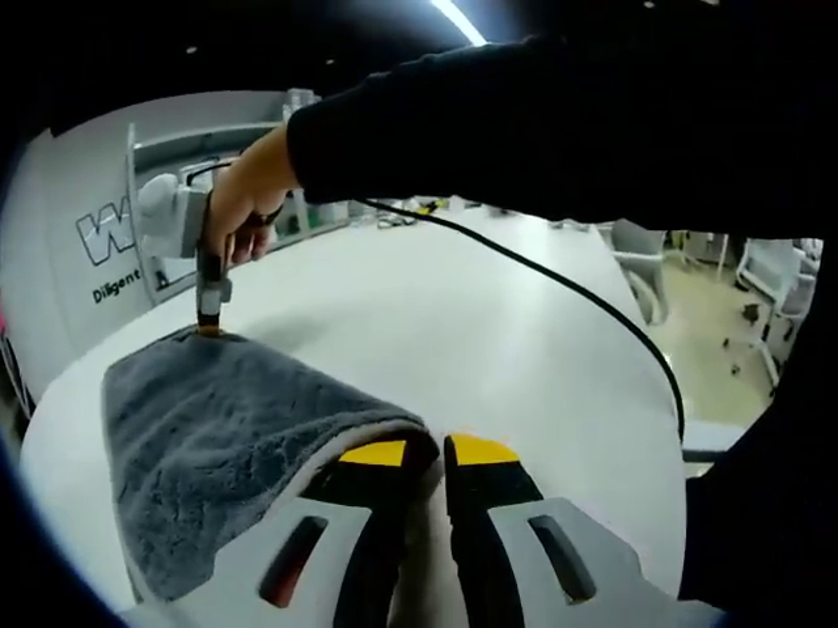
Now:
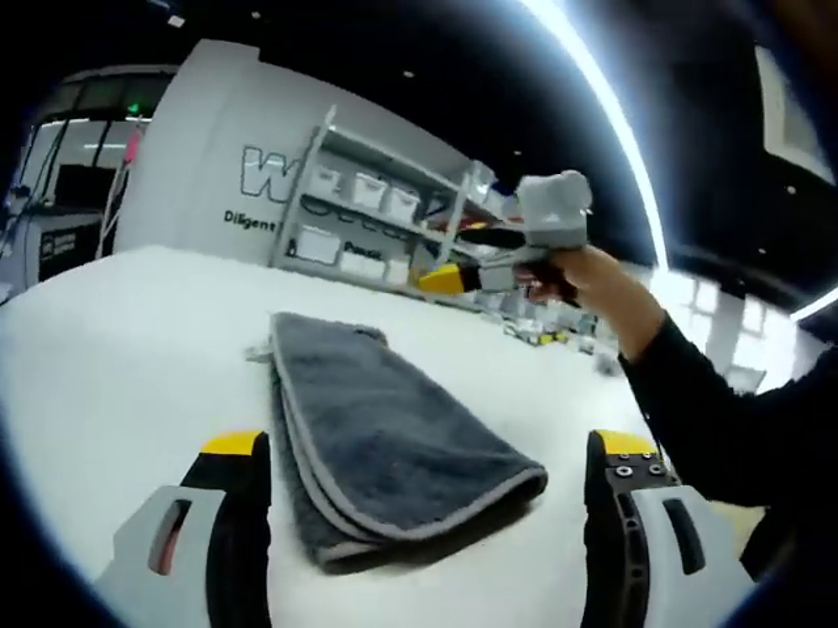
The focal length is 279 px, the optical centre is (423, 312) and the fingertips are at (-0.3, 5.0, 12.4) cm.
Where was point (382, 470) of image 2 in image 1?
[172, 531]
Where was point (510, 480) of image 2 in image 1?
[306, 466]
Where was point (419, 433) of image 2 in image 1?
[212, 450]
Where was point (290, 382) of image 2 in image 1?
[111, 454]
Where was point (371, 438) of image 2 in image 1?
[153, 489]
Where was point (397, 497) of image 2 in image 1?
[189, 567]
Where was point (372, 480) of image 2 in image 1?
[167, 552]
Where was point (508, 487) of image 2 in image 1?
[306, 479]
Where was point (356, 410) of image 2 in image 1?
[151, 452]
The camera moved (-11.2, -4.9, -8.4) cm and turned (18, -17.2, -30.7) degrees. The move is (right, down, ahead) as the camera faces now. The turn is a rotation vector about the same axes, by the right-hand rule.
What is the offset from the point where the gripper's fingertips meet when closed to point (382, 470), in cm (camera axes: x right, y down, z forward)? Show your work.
In image 1: (172, 531)
Lens distortion: too large to triangulate
Depth: about 15.2 cm
Right of the camera: about -2.5 cm
Down from the camera: about 9.8 cm
From the fingertips = (right, down, depth) - fingertips = (-2.5, 9.8, 15.2) - (-0.3, 5.0, 12.4) = (-2.2, 4.8, 2.8) cm
Between the fingers? no
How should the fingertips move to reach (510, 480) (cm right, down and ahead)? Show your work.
In image 1: (306, 466)
Lens distortion: too large to triangulate
Depth: about 15.6 cm
Right of the camera: about 5.8 cm
Down from the camera: about 11.3 cm
From the fingertips = (right, down, depth) - fingertips = (5.8, 11.3, 15.6) - (-0.3, 5.0, 12.4) = (6.1, 6.3, 3.2) cm
Between the fingers? no
